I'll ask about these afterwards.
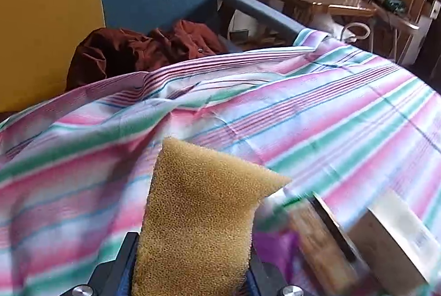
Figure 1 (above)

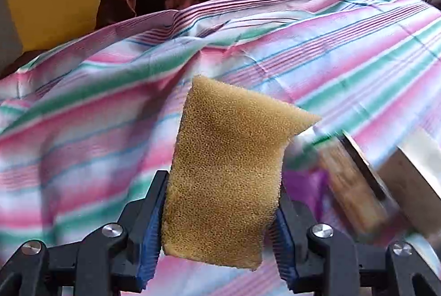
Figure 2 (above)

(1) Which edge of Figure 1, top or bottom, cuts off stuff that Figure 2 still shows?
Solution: bottom
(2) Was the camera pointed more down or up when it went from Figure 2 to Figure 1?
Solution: up
